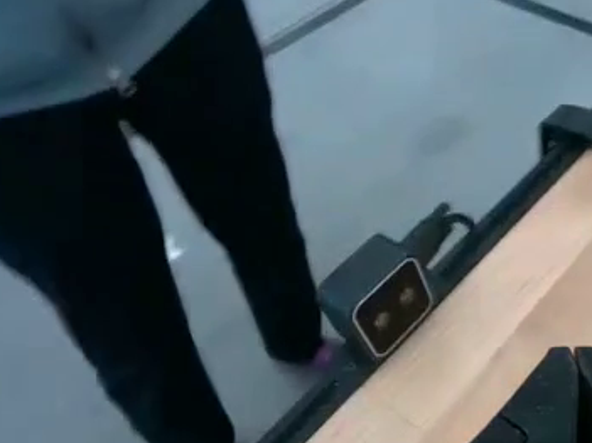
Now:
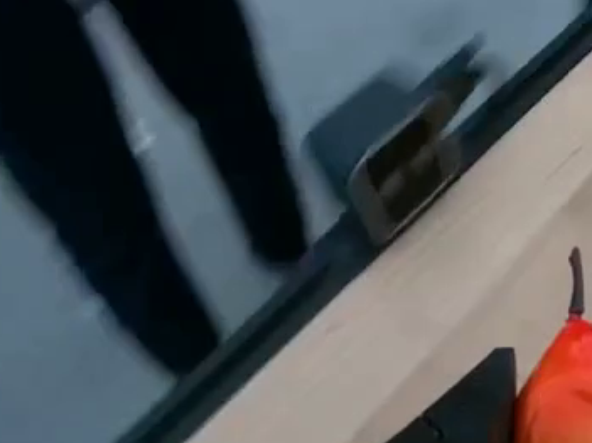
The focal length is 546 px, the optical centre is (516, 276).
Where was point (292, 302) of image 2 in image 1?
[308, 408]
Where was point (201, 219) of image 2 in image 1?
[224, 319]
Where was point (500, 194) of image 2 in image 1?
[470, 316]
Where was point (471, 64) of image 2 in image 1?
[447, 215]
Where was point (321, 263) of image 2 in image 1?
[331, 376]
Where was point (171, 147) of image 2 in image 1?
[198, 258]
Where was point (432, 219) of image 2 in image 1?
[417, 338]
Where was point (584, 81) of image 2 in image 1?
[538, 220]
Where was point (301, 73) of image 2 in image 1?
[318, 180]
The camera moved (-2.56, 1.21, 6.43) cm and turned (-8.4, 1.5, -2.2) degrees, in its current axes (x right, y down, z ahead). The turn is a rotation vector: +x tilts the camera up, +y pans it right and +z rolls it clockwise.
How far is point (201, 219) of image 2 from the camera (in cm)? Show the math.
Match in image 1: (224, 319)
Lens distortion: small
Without the rotation = (224, 319) rotated by (8.4, -1.5, 2.2) degrees = (205, 227)
Shift in y = 227 - 219 = 8 px, too small to triangulate
Depth ~ 112.0 cm
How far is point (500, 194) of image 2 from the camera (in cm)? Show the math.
Match in image 1: (470, 316)
Lens distortion: small
Without the rotation = (470, 316) rotated by (8.4, -1.5, 2.2) degrees = (456, 234)
Shift in x = 456 - 500 = -44 px
Pixels from centre = 456 - 516 = -60 px
Depth = (focal length * move right - pixels from centre * move ahead) / shift = (546 * (-2.56) - (-60) * 6.43) / (-44) = (-1397.76 - (-385.8)) / (-44) = -1011.96 / (-44) = 23.0 cm
